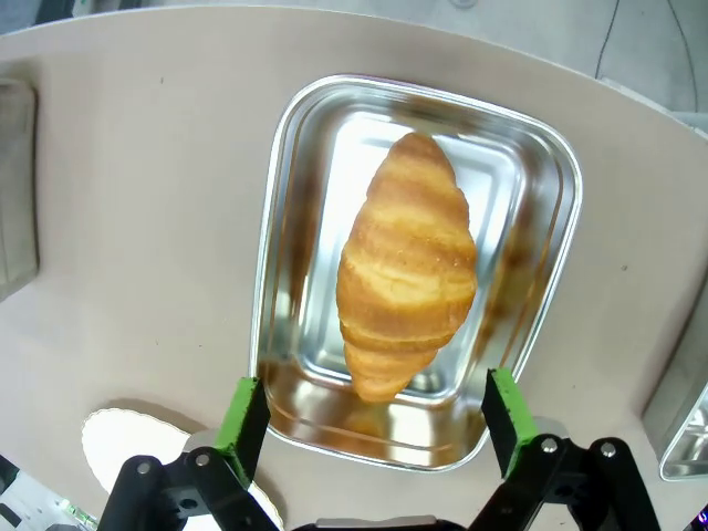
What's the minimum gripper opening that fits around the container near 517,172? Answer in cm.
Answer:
12.7
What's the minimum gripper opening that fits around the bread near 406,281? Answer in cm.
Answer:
6.3
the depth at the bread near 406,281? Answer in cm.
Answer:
17.3
